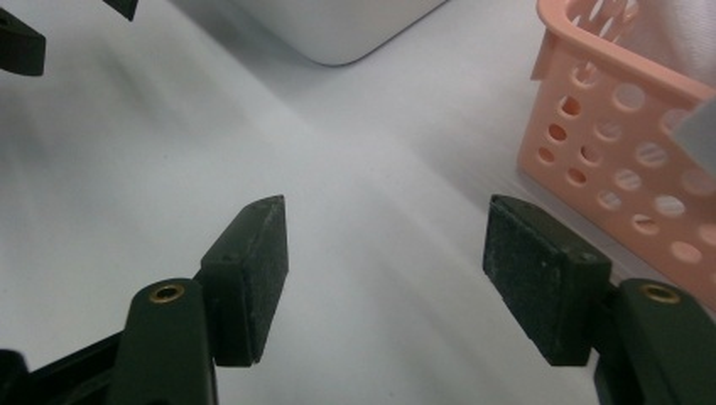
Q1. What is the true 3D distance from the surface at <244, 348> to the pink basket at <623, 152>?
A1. 13.5 centimetres.

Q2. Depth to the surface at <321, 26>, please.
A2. 20.9 centimetres.

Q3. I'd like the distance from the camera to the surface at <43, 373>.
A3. 5.8 centimetres.

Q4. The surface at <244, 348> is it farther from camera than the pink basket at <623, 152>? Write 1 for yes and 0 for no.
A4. 0

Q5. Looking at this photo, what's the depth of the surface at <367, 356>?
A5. 14.9 centimetres.

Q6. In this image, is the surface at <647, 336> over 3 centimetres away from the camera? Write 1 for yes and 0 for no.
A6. 1

